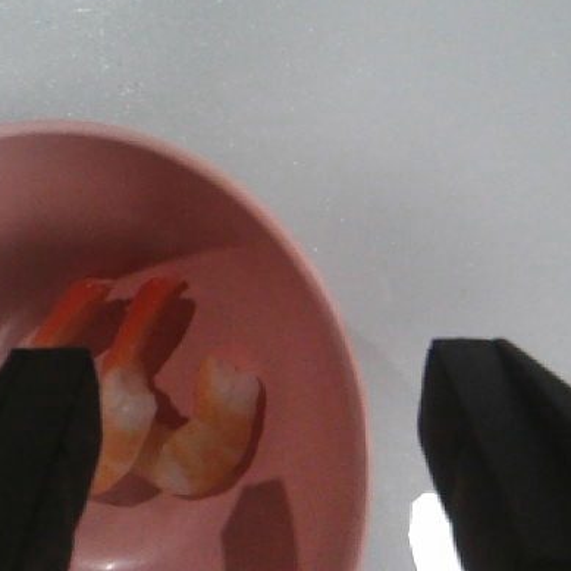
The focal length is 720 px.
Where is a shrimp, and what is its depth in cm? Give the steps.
Location: (193, 460)
Opposite edges: (173, 493), (233, 367)
Apparent span = sqrt((233 - 173)^2 + (493 - 367)^2) = 140 px
Real span ≈ 3.5 cm
Distance = focal length * real span / apparent span = 720 * 3.5 / 140 = 18.0 cm
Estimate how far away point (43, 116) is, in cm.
21.3
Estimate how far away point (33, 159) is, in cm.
16.0
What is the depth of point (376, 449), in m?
0.194
